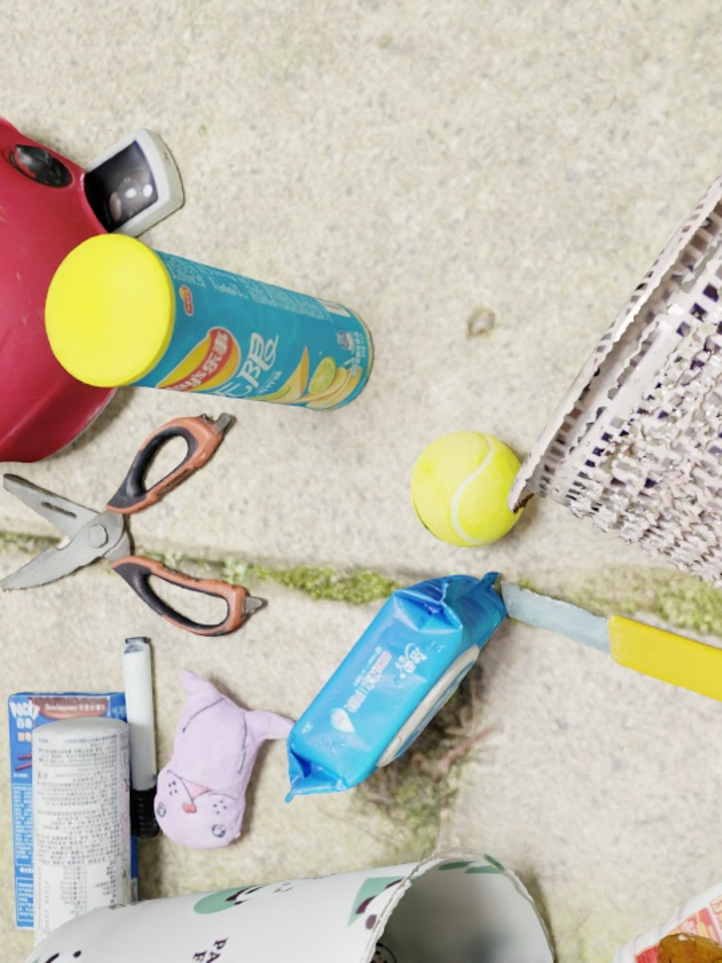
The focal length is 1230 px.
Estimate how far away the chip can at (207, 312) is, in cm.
66.6
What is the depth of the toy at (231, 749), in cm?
76.9
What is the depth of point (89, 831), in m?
0.733
